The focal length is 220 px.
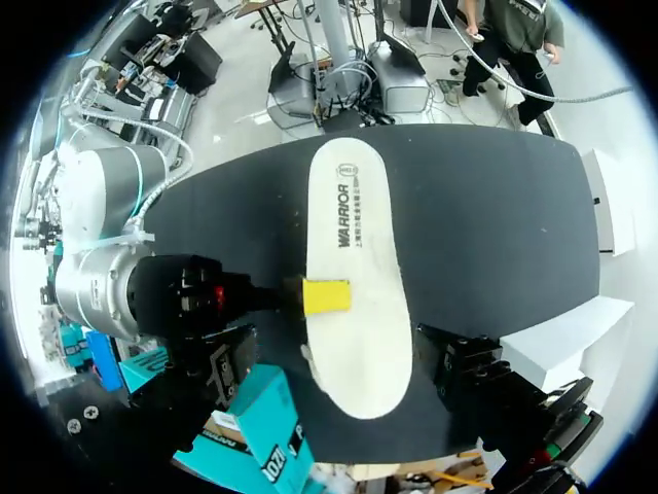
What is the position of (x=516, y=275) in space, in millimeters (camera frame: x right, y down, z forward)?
(310, 38, 274)

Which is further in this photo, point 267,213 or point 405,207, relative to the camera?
point 267,213

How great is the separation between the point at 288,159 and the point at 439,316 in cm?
36.1

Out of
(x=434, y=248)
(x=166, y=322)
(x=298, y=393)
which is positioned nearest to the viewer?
(x=166, y=322)

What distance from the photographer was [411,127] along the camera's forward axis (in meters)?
0.31

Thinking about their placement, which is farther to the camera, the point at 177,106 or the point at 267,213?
the point at 177,106

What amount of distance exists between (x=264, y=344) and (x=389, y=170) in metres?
0.36

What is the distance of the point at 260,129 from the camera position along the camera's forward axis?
3.875 ft

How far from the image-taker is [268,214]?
13.87 inches

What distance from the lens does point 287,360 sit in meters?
0.34

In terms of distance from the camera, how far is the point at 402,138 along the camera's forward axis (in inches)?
12.33

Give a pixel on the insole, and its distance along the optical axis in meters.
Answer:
[356, 257], 0.168 meters

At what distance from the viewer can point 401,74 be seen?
2.390ft

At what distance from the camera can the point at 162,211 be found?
16.26 inches

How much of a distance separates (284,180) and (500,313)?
1.422 ft

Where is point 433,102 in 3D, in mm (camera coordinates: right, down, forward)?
(600, -916, 991)

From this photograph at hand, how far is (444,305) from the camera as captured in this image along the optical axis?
299 millimetres

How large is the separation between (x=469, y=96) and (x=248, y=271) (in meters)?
1.59
